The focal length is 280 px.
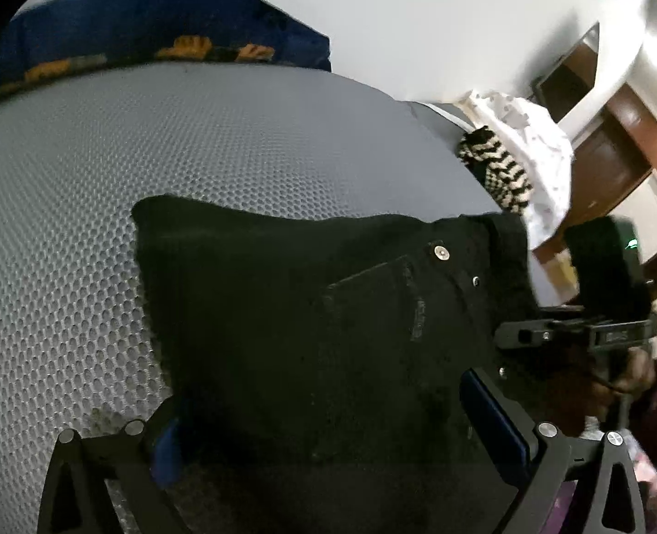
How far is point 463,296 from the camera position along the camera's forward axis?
0.151 meters

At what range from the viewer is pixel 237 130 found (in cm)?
21.5

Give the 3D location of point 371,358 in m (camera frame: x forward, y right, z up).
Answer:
(0.105, 0.017, -0.035)

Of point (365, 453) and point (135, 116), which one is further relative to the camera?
point (135, 116)

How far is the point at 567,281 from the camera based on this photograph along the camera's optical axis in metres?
2.609

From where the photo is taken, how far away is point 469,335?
0.463 ft

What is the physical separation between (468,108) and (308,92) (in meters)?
0.746

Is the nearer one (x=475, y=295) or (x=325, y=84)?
(x=475, y=295)

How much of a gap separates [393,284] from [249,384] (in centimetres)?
7.9

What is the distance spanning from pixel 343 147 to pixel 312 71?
0.255 m

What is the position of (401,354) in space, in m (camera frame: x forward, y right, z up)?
(0.113, 0.031, -0.037)

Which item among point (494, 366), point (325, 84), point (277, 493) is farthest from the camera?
point (325, 84)

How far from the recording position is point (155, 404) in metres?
0.090

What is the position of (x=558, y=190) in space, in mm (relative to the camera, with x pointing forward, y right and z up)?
(807, 890, 318)

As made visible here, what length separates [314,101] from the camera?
327 mm

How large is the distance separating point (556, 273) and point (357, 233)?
12.090 ft

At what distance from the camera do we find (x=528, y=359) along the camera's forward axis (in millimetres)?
162

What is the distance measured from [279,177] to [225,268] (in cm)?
12.3

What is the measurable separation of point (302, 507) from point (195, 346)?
0.067 meters

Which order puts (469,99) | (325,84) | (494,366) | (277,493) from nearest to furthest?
(277,493)
(494,366)
(325,84)
(469,99)

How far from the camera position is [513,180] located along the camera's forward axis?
0.637 metres

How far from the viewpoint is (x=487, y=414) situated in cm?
7.2
